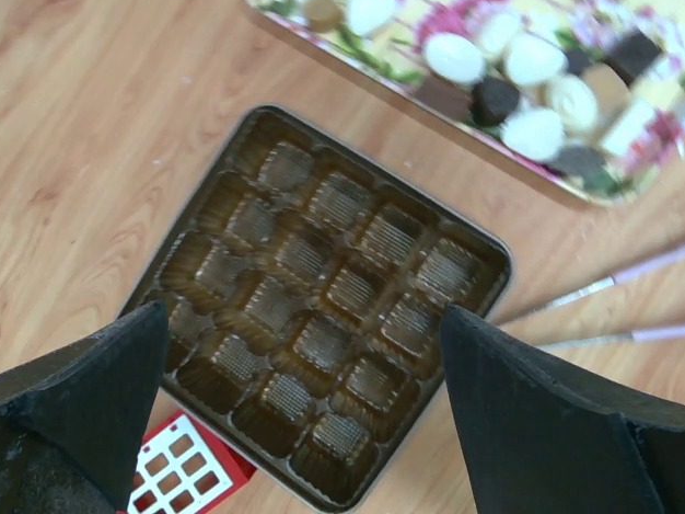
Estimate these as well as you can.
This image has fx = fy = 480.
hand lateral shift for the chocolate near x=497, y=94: 0.12 meters right
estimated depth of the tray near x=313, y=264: 0.32 meters
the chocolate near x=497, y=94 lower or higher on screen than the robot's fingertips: higher
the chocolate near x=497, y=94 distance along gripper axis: 0.18 meters
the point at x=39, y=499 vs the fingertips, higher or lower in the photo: lower
